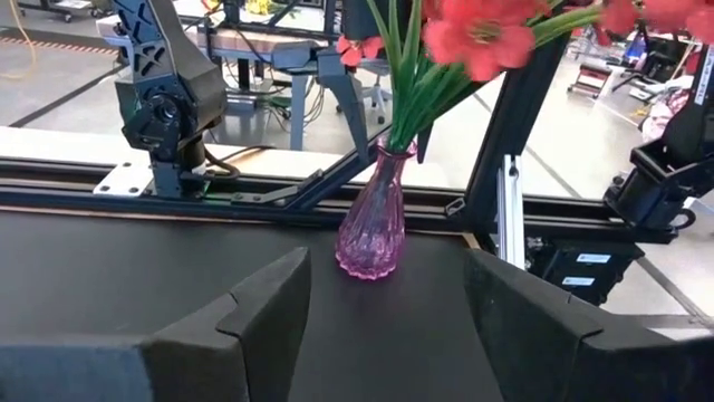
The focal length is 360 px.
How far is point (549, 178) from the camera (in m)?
2.54
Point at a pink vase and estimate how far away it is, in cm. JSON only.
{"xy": [374, 223], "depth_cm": 33.0}
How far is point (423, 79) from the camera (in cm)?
26.0
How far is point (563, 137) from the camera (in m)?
3.22
